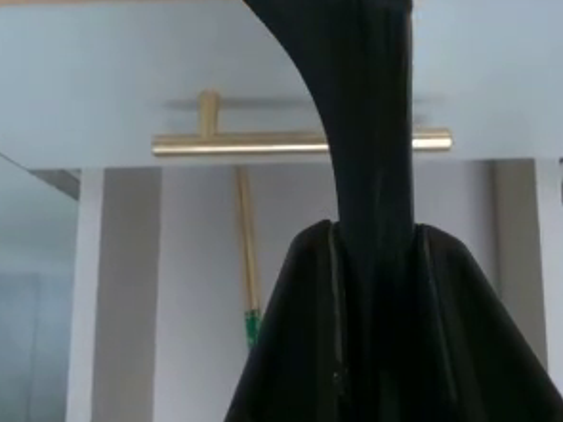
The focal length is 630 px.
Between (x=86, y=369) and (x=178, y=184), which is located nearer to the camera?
(x=86, y=369)

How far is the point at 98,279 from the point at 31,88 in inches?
7.46

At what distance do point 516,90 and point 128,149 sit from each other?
0.763 feet

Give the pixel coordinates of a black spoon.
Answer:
[334, 31]

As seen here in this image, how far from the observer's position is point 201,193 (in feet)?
2.056

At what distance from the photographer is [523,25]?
26.5 centimetres

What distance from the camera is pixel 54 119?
1.165ft

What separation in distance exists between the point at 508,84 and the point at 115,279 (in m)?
0.331

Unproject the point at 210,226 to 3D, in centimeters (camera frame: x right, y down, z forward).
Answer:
(-6.8, 1.6, 61.8)

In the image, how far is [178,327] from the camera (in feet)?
1.945

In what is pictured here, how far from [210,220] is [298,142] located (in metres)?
0.295

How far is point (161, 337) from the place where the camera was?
589 mm

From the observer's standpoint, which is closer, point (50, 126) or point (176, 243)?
point (50, 126)

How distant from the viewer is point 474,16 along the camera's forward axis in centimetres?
25.8

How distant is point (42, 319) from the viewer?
3.386ft

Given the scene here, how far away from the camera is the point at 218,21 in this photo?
0.257 m

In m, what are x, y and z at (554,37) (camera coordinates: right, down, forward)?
(0.122, -0.077, 0.275)

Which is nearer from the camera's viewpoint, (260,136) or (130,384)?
(260,136)
